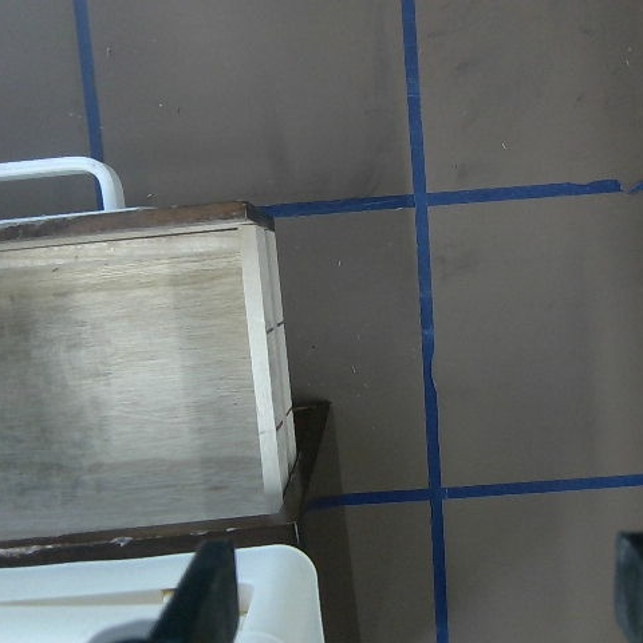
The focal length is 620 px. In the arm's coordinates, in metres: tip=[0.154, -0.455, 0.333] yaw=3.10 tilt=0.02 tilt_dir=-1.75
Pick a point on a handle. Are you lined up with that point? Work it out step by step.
Handle: pixel (43, 168)
Spot straight below the gripper: (392, 359)
Gap right in the picture ≈ -0.184 m
Gap up in the picture ≈ 0.129 m
Picture right, in the arm's axes = (cos(yaw), sin(yaw)) = (cos(3.10), sin(3.10)) = (-0.999, 0.042)
Picture up, in the arm's axes = (-sin(yaw), cos(yaw)) = (-0.042, -0.999)
Move = gap right × picture right + gap up × picture up = -0.184 × (-0.999, 0.042) + 0.129 × (-0.042, -0.999) = (0.178, -0.137) m
Goal = tip + move = (0.154, -0.455) + (0.178, -0.137) = (0.332, -0.592) m
Length of the move = √(0.178² + (-0.137)²) = 0.225 m
Lined up (within 0.02 m)? 0.225 ≥ 0.02, so no
